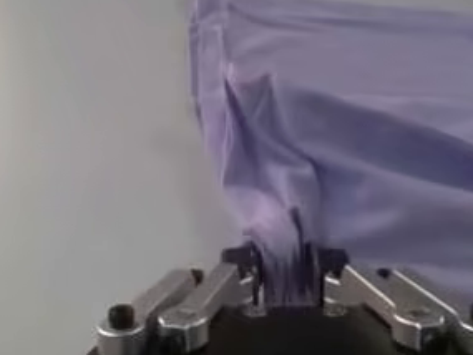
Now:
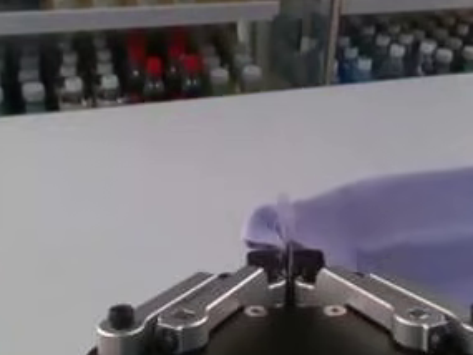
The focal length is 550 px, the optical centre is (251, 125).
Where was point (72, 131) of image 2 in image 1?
out of view
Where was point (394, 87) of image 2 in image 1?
out of view
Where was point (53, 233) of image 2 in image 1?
out of view
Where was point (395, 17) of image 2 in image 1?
out of view
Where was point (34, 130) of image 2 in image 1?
out of view
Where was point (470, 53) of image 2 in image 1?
out of view
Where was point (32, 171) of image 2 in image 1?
out of view
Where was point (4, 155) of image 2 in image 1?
out of view
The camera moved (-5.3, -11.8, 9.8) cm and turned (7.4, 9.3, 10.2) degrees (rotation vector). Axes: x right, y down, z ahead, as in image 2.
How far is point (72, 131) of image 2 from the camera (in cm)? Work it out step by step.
Match in image 1: out of view, so can't triangulate
Depth by eye ≈ 47.4 cm
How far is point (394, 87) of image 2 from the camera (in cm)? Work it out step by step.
Match in image 1: out of view, so can't triangulate
Depth by eye ≈ 59.4 cm
